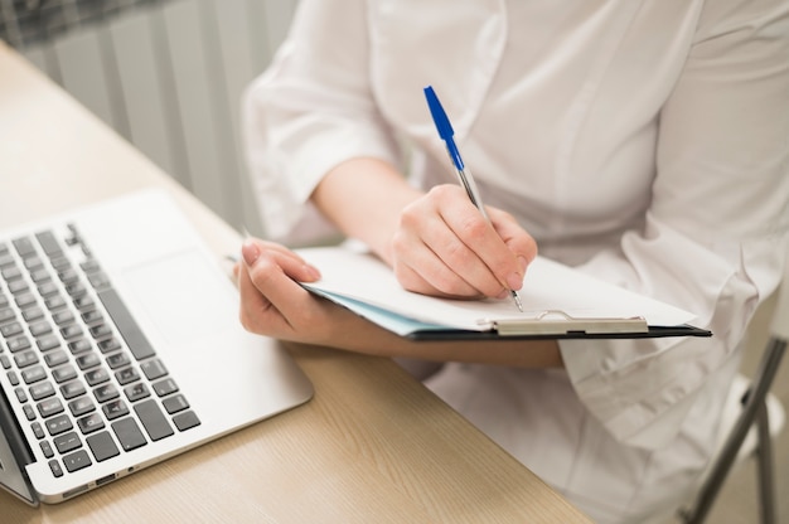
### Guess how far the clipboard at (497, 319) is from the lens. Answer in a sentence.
The estimated depth of the clipboard at (497, 319) from the camera is 76.0 centimetres.

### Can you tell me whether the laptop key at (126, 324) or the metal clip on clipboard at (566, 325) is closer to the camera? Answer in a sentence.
Between the laptop key at (126, 324) and the metal clip on clipboard at (566, 325), the one that comes first in depth is the metal clip on clipboard.

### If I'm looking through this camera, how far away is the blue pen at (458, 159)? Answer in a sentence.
The blue pen at (458, 159) has a depth from the camera of 85.9 centimetres.

